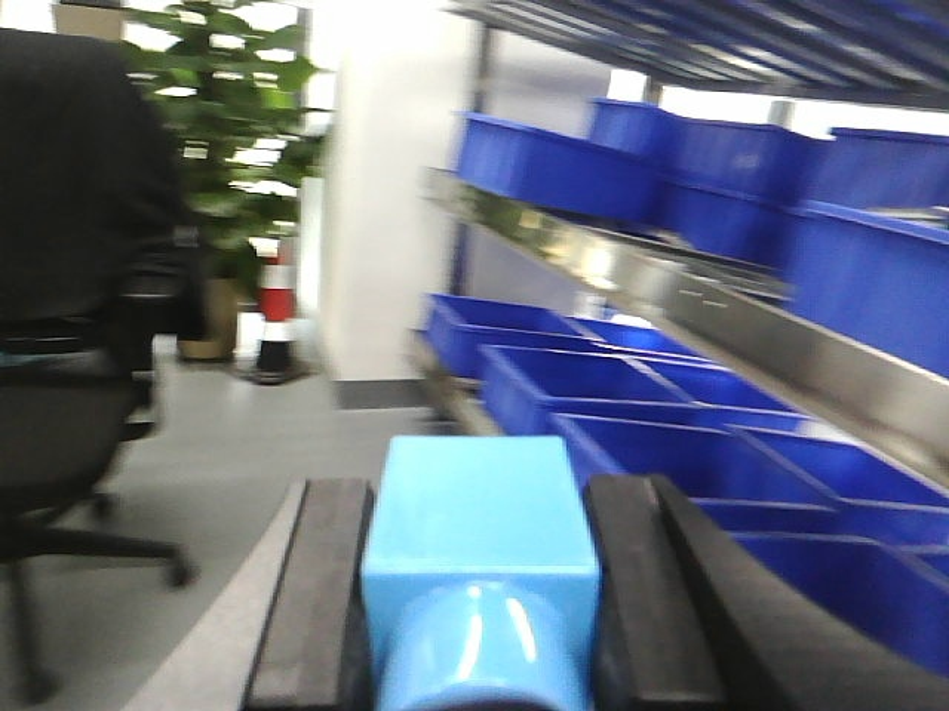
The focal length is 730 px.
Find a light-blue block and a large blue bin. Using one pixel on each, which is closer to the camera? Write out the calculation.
Light-blue block: pixel (482, 569), depth ≈ 8.8 cm
Large blue bin: pixel (519, 162), depth ≈ 166.2 cm
Compare the depths: 8.8 < 166.2
Closer: light-blue block
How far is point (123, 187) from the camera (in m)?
1.552
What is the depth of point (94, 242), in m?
1.524
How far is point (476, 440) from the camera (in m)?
0.115
